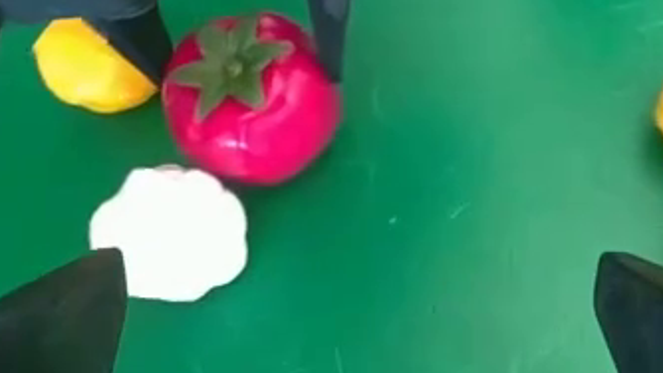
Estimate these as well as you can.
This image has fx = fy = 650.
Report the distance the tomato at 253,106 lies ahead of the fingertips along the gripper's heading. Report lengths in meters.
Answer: That'd be 0.13 m.
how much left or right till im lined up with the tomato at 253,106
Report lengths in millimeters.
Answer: Roughly 29 mm left.
